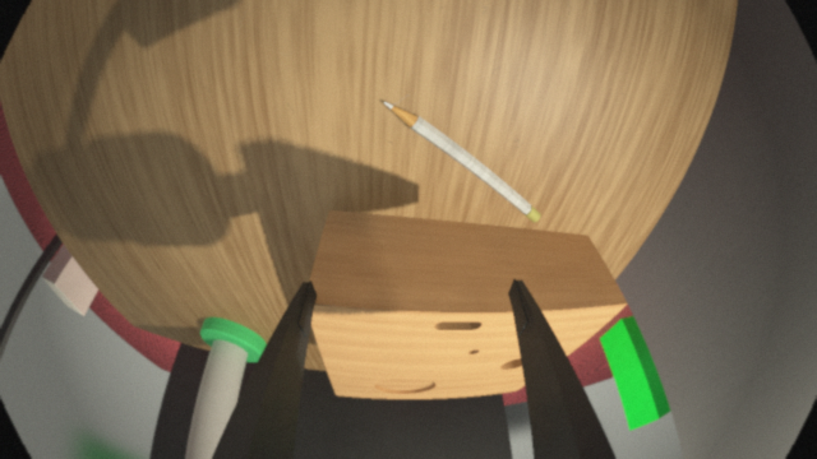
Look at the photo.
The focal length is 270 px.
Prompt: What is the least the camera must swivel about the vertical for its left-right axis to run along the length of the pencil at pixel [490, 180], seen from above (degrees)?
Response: 37 deg.

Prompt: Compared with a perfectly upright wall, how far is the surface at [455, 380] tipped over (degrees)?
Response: 90 deg.

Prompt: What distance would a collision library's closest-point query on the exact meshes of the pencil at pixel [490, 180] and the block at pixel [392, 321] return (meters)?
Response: 0.010 m.

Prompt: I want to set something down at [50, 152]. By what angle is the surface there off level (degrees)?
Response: 0 deg.

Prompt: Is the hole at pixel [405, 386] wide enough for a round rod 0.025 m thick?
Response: Yes.

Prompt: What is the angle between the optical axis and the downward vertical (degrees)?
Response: 42 deg.

